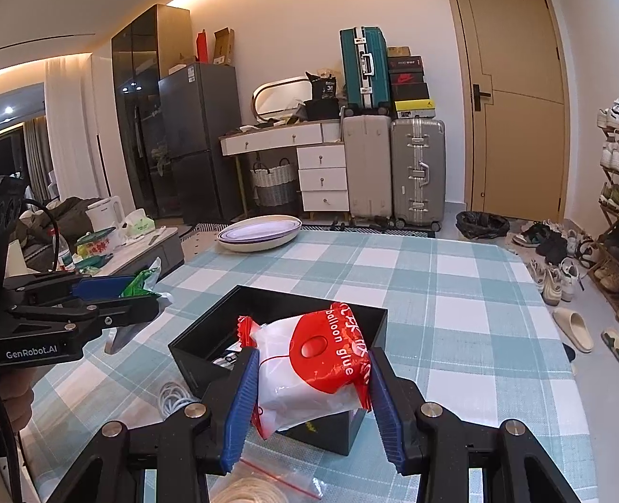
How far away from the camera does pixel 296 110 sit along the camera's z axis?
6.315 ft

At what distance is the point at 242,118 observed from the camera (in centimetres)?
245.6

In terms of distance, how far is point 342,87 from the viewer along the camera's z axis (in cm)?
180.7

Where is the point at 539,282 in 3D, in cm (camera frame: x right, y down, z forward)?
(103.7, 10.6, 101.0)

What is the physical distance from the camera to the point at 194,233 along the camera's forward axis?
90.56 inches

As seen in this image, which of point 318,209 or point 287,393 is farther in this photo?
point 318,209

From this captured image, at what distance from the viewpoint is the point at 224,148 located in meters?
2.186

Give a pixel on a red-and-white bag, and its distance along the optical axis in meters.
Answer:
(312,368), 0.109 meters

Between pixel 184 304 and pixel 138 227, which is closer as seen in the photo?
pixel 184 304

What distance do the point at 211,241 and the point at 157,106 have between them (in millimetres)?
1497

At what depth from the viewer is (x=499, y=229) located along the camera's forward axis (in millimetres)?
1020

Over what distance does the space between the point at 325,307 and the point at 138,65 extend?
3160 millimetres

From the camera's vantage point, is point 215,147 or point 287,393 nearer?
point 287,393

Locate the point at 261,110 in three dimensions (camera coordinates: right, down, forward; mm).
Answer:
(-416, -1254, 2334)

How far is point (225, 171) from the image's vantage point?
230.9cm

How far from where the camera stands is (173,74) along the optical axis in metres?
1.945

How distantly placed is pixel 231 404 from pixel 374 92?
195.1 centimetres

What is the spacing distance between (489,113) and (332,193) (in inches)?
54.83
